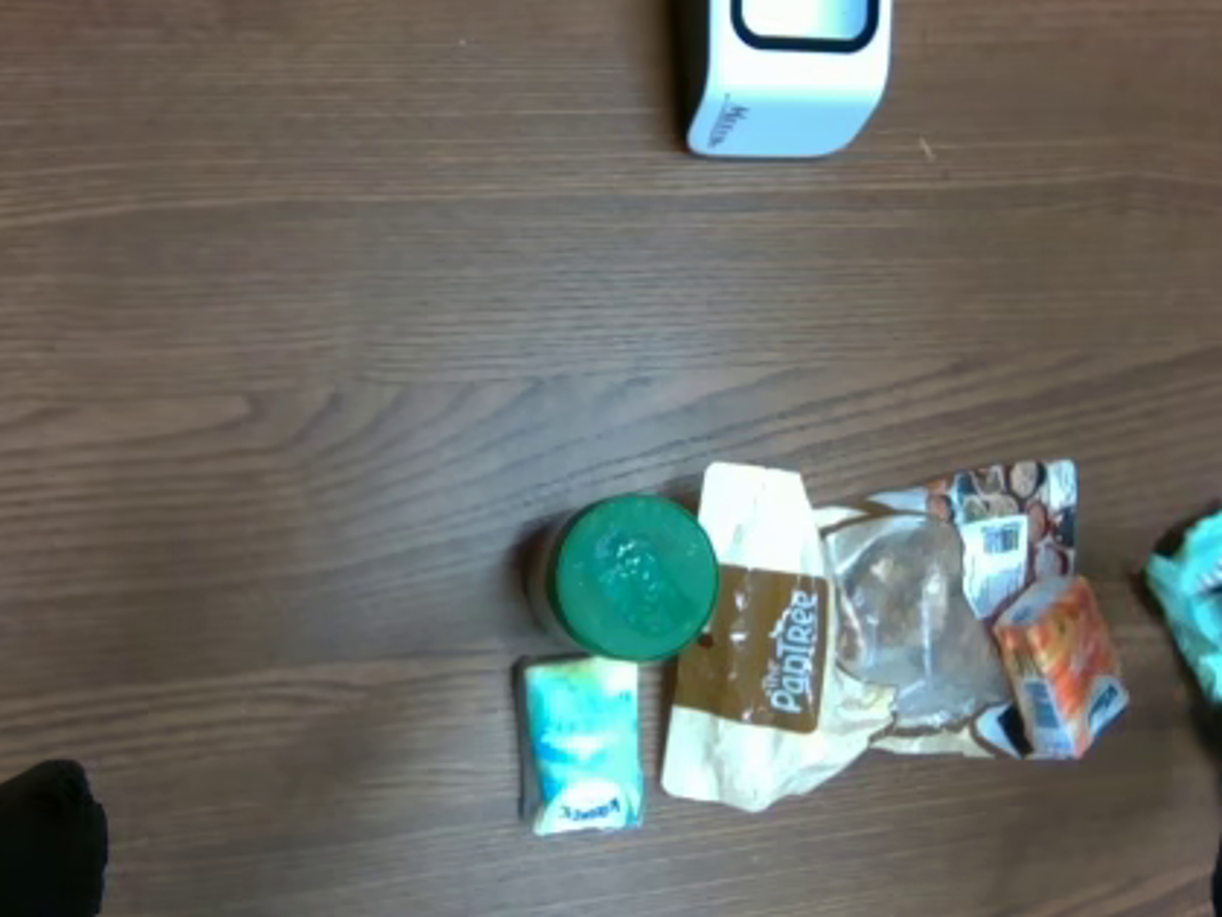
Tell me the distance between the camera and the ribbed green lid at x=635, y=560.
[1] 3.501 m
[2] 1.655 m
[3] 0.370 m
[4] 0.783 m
3
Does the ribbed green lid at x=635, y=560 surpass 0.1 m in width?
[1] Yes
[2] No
2
